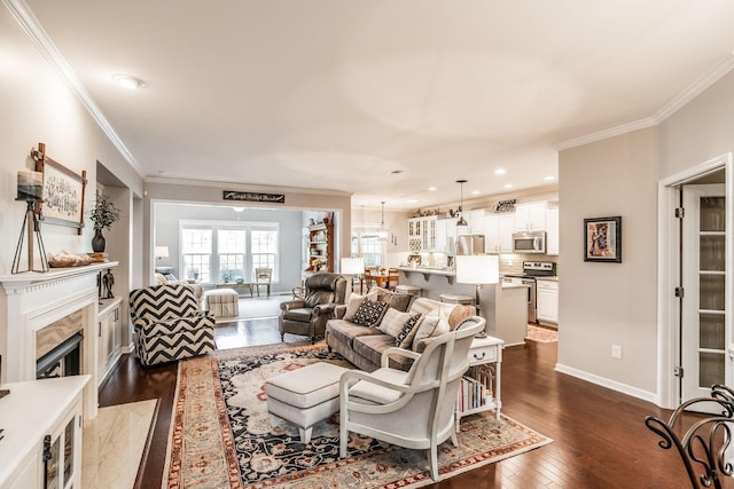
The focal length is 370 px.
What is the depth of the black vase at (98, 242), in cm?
328.5
